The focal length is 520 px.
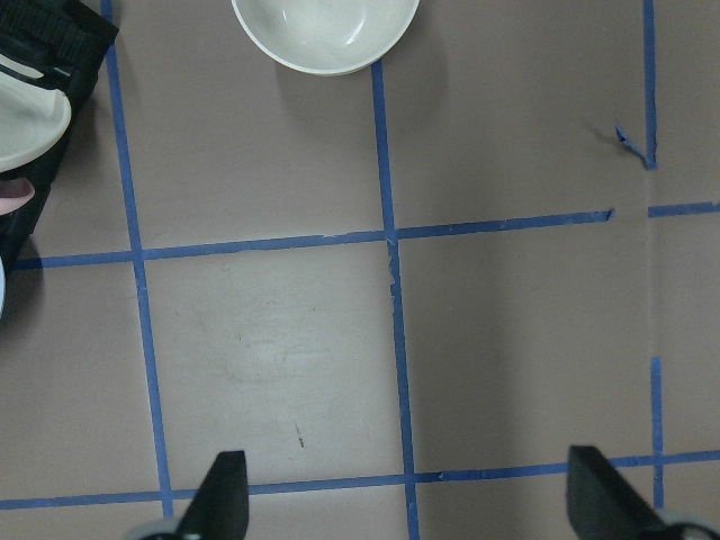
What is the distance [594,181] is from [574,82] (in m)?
0.090

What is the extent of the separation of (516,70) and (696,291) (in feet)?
0.867

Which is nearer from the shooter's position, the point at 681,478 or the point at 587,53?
the point at 587,53

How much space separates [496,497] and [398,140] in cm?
35.6

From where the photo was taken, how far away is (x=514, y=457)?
1.653 ft

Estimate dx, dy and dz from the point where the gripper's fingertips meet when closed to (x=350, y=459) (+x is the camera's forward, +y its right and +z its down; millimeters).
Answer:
(347, -25, 125)

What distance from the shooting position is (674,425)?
19.59 inches

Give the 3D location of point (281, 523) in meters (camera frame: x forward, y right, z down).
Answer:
(0.515, -0.080, 0.248)

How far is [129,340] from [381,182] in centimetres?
28.2

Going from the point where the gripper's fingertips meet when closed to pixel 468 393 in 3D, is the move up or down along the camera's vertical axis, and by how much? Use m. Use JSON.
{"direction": "down", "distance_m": 0.058}

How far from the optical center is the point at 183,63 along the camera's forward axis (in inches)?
18.57

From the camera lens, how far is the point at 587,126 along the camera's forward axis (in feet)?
1.544

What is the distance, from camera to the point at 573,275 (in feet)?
1.589

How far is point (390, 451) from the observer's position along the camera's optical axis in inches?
19.91

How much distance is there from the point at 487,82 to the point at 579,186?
0.126 m

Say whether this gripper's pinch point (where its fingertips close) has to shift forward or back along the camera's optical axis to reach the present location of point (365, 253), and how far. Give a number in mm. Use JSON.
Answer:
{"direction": "forward", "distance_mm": 326}

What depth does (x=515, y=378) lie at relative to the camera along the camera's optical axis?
0.496m

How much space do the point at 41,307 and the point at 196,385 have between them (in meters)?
0.165

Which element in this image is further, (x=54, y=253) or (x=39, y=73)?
(x=54, y=253)

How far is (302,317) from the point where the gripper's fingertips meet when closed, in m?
0.341

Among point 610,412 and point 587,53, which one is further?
point 610,412

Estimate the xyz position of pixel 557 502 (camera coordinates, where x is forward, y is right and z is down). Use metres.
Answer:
(0.508, 0.189, 0.224)

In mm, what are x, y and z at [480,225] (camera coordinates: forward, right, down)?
(482, 109, -43)

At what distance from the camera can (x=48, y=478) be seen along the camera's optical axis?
1.686ft

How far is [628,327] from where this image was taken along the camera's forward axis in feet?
1.603
